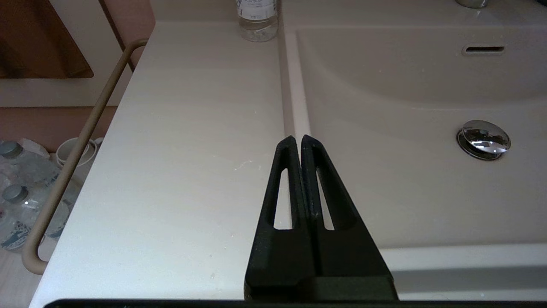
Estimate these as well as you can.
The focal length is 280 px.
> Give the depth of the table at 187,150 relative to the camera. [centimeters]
Around 32 cm
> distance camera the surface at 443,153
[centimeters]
Around 41 cm
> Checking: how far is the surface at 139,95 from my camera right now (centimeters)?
Around 38 cm
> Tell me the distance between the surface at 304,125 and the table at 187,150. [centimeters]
Around 14 cm
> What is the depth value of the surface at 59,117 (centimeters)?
Around 73 cm
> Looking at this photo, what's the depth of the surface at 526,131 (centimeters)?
Around 43 cm
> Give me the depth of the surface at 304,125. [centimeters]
Around 27 cm
